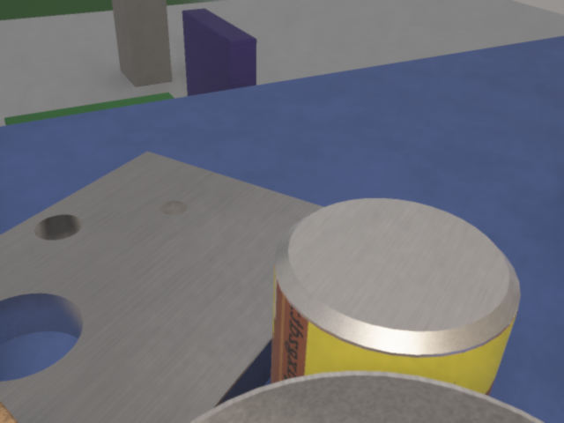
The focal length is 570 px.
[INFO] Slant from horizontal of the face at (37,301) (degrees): 90
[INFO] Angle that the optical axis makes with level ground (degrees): 33
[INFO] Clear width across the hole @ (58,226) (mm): 26
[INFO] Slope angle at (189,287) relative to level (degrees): 0
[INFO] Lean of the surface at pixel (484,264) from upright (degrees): 90
